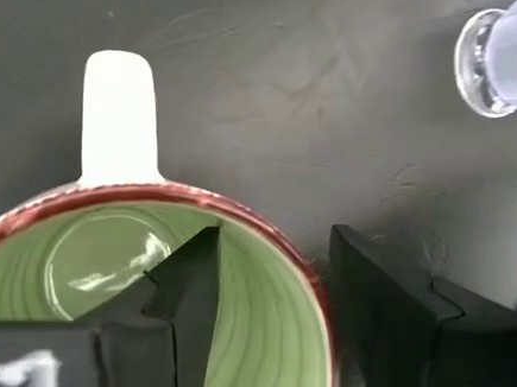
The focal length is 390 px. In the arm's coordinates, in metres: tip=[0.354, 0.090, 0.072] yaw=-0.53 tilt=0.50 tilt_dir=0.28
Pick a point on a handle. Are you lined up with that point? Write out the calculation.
Handle: pixel (123, 71)
Where the gripper would land: (196, 214)
Error right in the picture ≈ -0.036 m
Error up in the picture ≈ 0.063 m
Picture right, in the arm's axes = (cos(yaw), sin(yaw)) = (cos(-0.53), sin(-0.53)) = (0.863, -0.506)
Picture up, in the arm's axes = (-sin(yaw), cos(yaw)) = (0.506, 0.863)
Move = error right × picture right + error up × picture up = -0.036 × (0.863, -0.506) + 0.063 × (0.506, 0.863) = (0.001, 0.073) m
Target = tip + move = (0.354, 0.090) + (0.001, 0.073) = (0.355, 0.163) m
Distance to move = √(0.001² + 0.073²) = 0.073 m
Lined up (within 0.02 m)? 0.073 ≥ 0.02, so no
